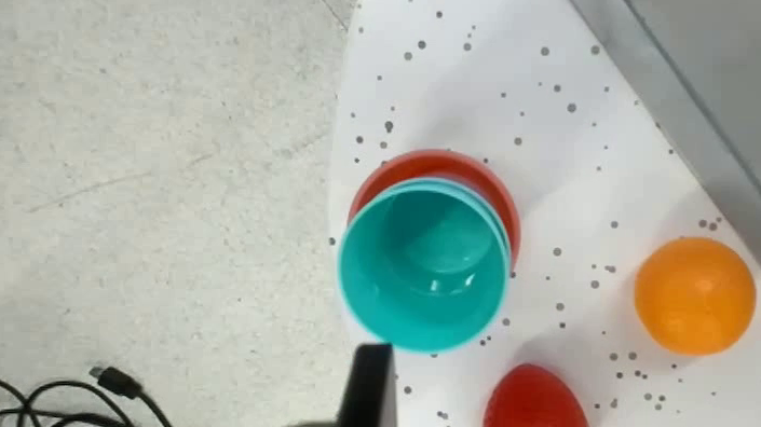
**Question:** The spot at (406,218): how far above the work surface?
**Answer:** about 0.025m

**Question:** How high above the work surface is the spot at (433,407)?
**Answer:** about 0.000m

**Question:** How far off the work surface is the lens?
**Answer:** about 0.297m

